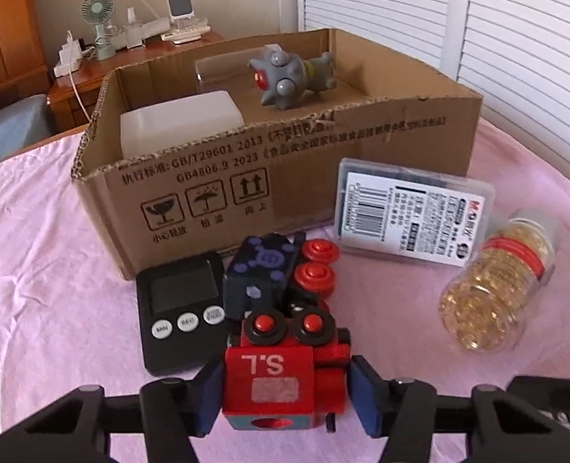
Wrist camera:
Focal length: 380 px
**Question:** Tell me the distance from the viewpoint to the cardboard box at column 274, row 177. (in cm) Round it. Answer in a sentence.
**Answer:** In camera coordinates, the cardboard box at column 274, row 177 has a depth of 20 cm.

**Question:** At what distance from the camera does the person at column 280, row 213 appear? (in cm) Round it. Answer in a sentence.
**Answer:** I don't see a person.

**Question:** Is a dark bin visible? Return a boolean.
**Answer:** false

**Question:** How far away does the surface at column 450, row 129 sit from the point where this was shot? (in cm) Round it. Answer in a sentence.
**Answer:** In this image, the depth of the surface at column 450, row 129 is roughly 22 cm.

